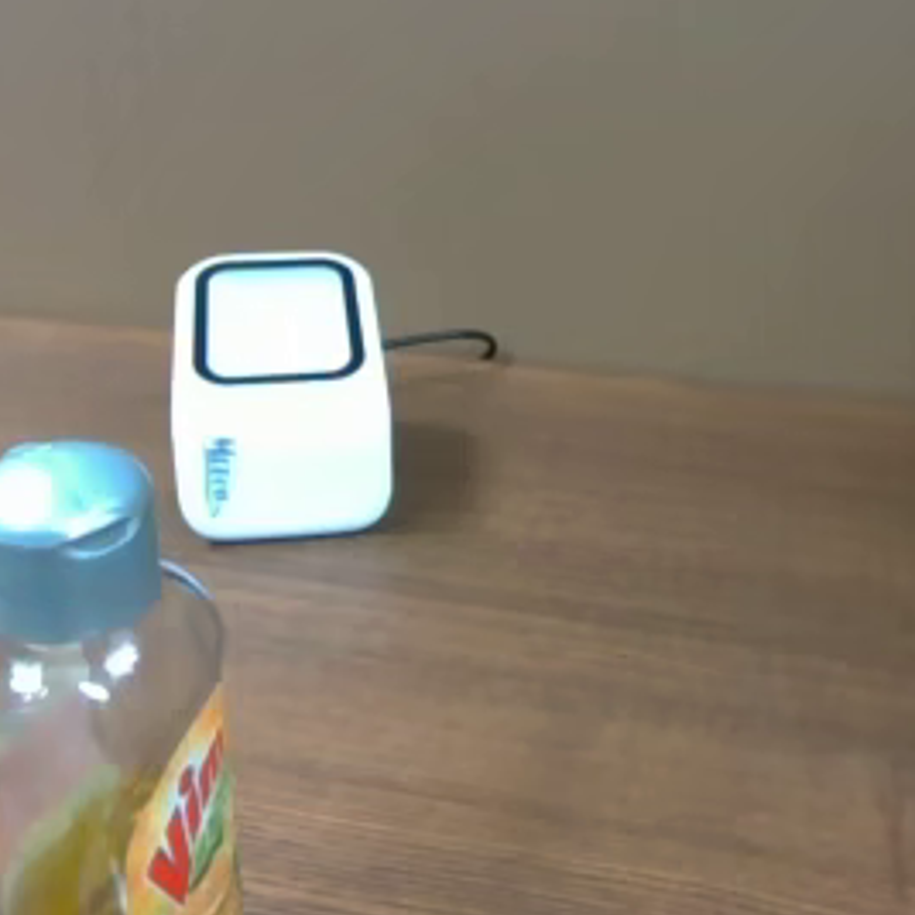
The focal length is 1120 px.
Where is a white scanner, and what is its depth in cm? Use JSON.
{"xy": [286, 430], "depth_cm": 45.3}
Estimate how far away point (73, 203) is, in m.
0.652
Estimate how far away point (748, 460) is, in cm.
54.9
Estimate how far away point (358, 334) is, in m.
0.492
